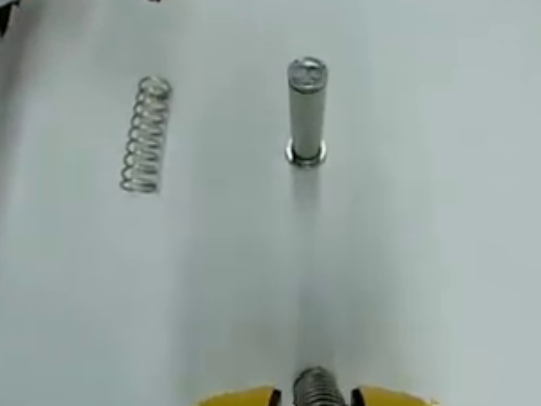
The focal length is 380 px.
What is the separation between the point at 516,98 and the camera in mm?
159

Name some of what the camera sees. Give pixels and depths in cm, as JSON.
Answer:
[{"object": "bare pin", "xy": [305, 107], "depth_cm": 11.8}]

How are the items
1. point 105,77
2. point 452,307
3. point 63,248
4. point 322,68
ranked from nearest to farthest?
point 322,68, point 452,307, point 63,248, point 105,77

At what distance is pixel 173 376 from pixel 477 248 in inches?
5.33

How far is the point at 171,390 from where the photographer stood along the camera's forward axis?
13.3cm

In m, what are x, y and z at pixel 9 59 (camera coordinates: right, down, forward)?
(-0.178, -0.099, 0.198)

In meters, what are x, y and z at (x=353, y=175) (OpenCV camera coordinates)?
(0.034, -0.012, 0.153)

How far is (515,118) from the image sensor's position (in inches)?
6.14

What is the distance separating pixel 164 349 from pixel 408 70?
16.6cm

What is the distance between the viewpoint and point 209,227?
0.15 metres

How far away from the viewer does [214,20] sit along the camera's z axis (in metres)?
0.18

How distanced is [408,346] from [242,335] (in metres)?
0.06

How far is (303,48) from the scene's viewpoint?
17.4 cm

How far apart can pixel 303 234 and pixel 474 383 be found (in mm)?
95

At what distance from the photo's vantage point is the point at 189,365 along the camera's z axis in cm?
13.6

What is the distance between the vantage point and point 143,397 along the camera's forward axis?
0.436 feet

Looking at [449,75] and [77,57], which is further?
[77,57]

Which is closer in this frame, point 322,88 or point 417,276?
point 322,88
